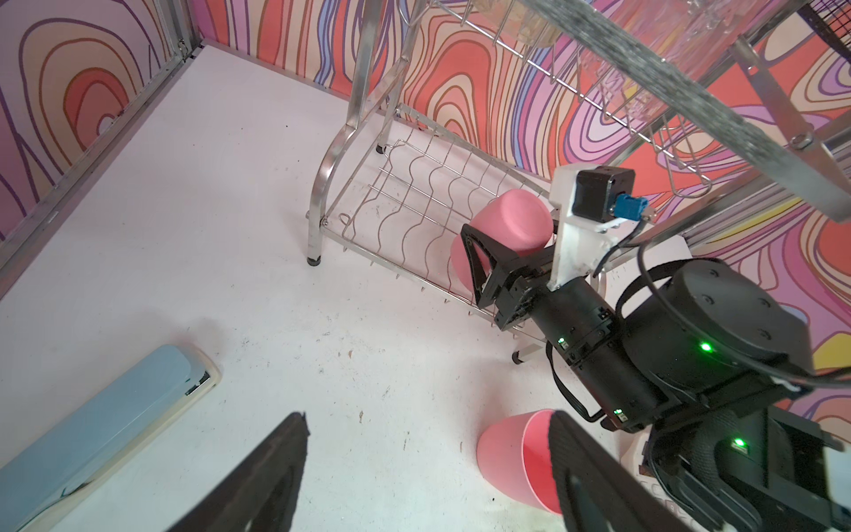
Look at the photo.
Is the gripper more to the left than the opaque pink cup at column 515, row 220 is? Yes
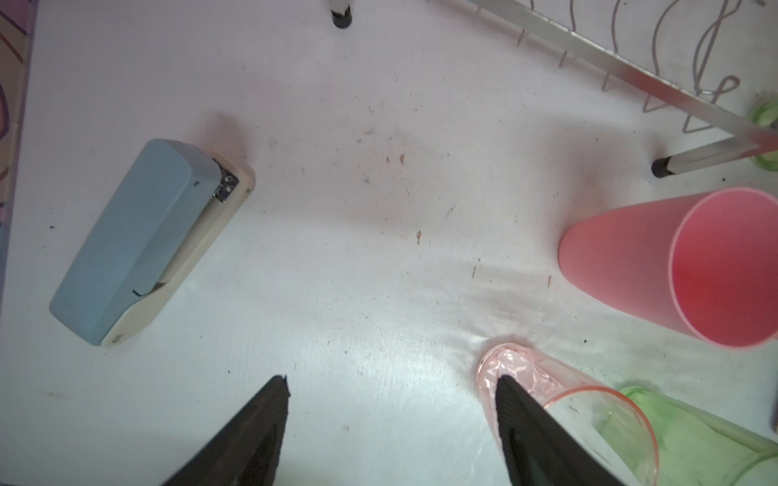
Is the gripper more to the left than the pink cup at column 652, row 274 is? Yes
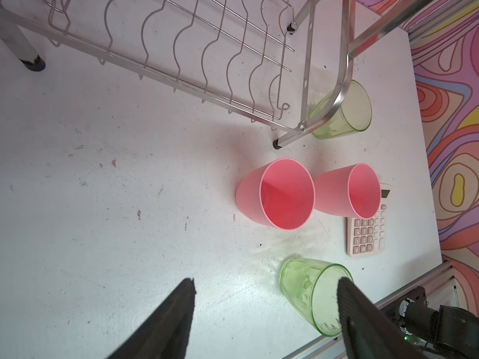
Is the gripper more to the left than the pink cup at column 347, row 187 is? Yes
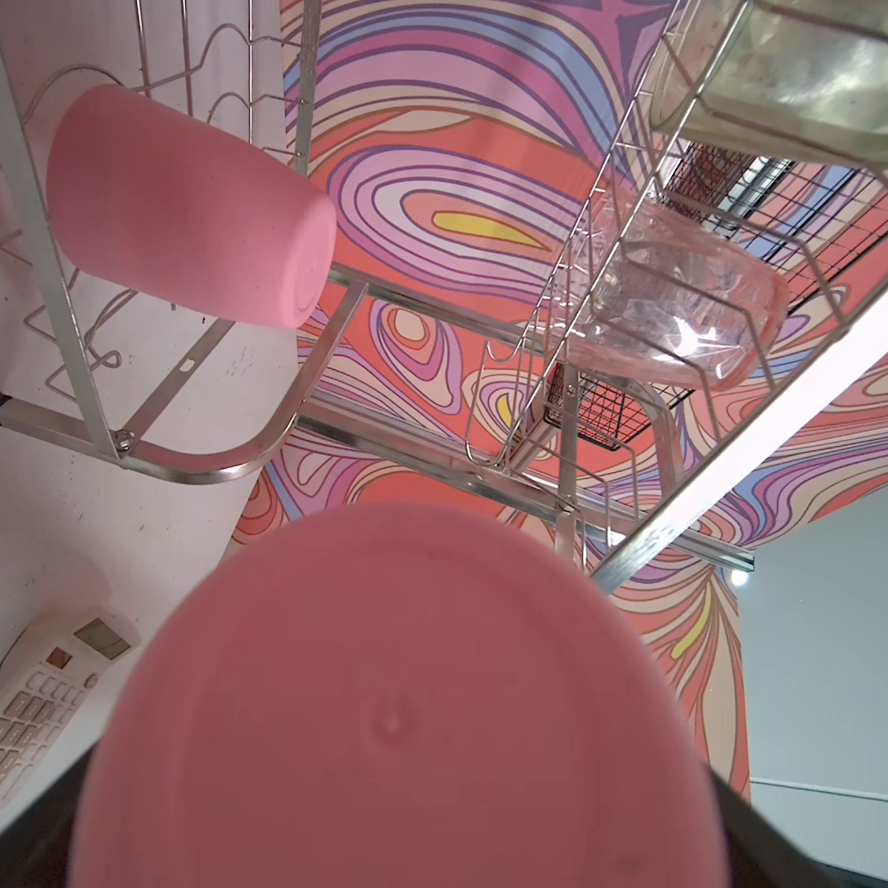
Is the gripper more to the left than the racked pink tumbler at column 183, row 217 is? No
